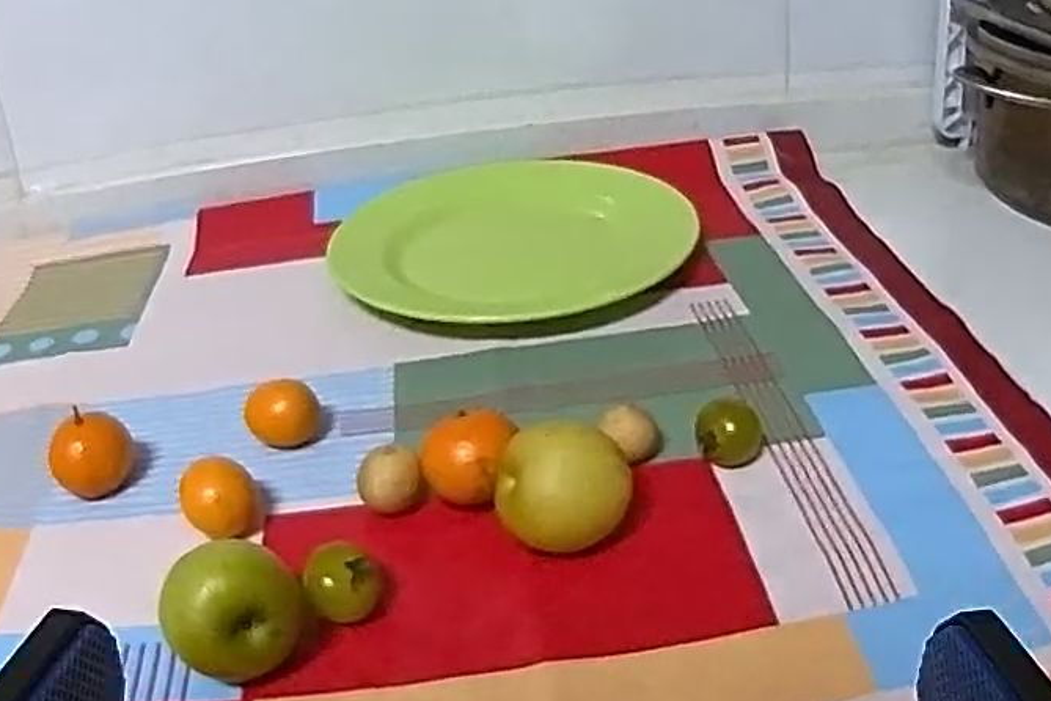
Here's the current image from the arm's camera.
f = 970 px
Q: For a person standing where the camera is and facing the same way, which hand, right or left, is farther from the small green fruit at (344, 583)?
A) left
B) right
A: B) right
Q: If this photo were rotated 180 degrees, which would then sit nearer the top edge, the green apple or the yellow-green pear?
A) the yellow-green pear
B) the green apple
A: B) the green apple
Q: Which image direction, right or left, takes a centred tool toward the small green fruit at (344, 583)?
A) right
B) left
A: B) left
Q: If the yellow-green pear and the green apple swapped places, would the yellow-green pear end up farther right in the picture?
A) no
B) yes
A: A) no
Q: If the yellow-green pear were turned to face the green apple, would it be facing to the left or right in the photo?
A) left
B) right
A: A) left
